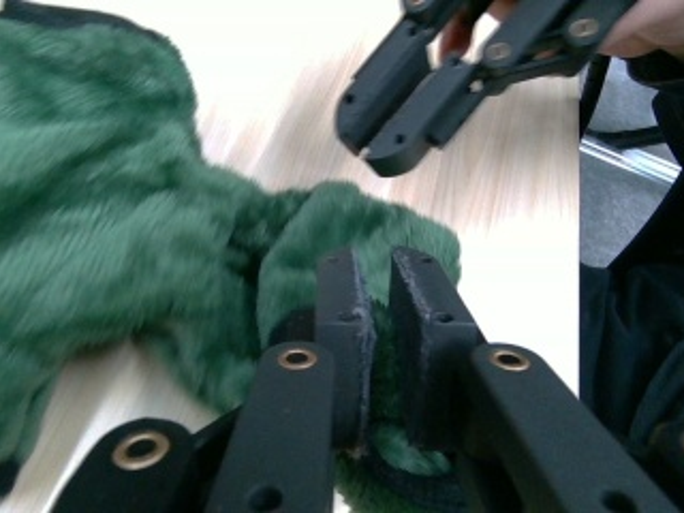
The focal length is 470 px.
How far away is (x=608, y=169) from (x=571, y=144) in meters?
1.126

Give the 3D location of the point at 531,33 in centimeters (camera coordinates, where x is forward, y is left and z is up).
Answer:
(13.6, -5.5, 6.5)

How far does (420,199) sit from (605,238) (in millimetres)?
1075

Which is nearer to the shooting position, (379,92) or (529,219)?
(379,92)

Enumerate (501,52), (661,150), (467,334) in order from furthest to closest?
(661,150)
(501,52)
(467,334)

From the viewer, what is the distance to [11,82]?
5.63 inches

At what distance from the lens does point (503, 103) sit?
11.51 inches

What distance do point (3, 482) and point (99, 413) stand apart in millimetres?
32

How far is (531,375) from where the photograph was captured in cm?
6.8

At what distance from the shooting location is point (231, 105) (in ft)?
0.793

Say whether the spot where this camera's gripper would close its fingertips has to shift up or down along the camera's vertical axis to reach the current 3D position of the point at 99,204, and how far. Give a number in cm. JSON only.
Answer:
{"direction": "up", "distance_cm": 2.4}

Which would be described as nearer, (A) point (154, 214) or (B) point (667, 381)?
(A) point (154, 214)

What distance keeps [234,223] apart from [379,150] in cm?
5.5

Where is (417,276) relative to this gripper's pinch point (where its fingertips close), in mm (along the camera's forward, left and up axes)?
(-21, -8, 4)

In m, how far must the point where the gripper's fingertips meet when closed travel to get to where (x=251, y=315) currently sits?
0.063

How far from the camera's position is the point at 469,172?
25.9 centimetres

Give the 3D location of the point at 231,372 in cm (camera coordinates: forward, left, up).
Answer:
(15.5, 3.7, -3.9)

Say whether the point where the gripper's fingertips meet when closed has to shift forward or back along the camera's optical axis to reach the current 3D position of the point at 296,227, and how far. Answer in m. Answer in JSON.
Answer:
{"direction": "forward", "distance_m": 0.043}

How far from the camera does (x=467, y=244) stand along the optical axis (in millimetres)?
235

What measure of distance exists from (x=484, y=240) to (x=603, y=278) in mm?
188

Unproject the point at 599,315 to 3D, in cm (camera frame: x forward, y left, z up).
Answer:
(33.8, -18.7, -4.3)

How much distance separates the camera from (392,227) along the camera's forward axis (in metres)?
0.149

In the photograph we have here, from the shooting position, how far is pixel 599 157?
1266mm

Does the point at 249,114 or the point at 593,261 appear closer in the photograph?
the point at 249,114

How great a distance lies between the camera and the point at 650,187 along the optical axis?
4.123ft

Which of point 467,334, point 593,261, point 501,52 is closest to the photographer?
point 467,334

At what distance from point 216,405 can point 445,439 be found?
10.0 centimetres
